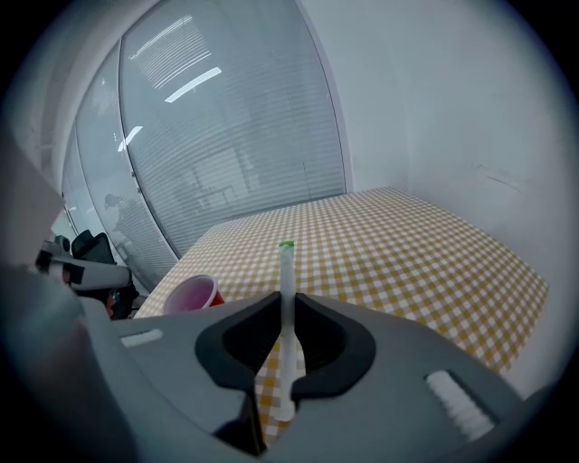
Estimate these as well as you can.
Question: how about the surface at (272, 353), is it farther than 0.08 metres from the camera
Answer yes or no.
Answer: yes

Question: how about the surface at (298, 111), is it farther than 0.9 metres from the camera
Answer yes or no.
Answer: no

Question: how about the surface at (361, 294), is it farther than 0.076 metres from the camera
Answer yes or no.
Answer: yes

